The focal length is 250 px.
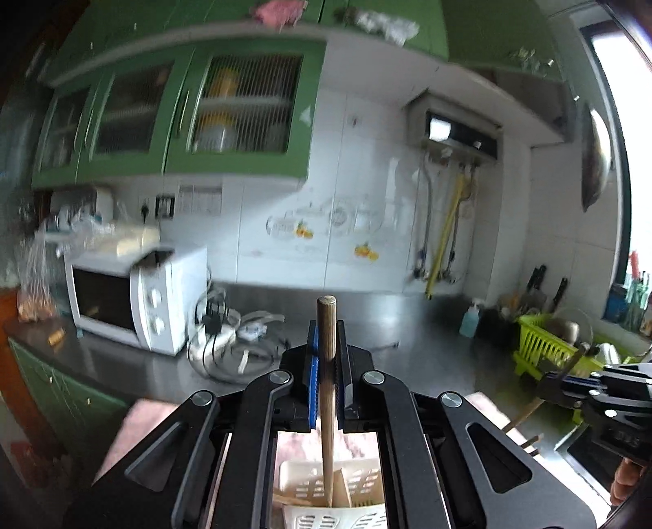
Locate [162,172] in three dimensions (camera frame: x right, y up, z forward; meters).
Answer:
(-0.410, 0.224, 0.493)

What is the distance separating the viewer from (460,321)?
98.2 cm

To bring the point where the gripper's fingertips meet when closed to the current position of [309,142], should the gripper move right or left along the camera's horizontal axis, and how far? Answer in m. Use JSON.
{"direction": "left", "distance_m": 0.044}

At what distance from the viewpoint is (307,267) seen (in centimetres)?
93.0

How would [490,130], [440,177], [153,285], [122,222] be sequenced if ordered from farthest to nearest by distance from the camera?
[440,177] → [490,130] → [122,222] → [153,285]

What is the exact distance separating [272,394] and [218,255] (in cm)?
88.6

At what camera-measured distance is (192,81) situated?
1.479 feet

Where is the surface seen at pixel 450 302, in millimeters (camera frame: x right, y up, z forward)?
(552, -179, 1040)

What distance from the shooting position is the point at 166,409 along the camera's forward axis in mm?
351

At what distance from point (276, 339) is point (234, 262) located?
33.1 cm

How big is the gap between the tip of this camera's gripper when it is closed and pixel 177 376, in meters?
0.559

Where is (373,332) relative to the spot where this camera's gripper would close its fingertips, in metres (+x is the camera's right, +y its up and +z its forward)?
(0.165, -0.220, 0.763)

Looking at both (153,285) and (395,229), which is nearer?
(153,285)

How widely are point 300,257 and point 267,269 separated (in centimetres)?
12.9

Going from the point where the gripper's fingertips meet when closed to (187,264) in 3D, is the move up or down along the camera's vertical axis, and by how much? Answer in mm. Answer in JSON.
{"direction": "up", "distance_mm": 30}

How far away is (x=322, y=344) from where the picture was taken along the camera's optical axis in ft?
0.318

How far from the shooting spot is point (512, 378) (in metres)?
0.578

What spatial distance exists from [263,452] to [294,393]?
0.098 ft

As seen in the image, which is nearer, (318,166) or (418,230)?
(318,166)

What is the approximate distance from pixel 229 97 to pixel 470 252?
3.609 ft

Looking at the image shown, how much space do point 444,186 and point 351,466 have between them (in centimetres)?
102.2

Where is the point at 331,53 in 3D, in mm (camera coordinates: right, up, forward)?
(7, 602, 534)

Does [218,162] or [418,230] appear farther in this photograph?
[418,230]

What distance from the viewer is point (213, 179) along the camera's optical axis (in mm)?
742

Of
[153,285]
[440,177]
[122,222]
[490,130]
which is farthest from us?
[440,177]

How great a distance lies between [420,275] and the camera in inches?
39.21

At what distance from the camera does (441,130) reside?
27.96 inches
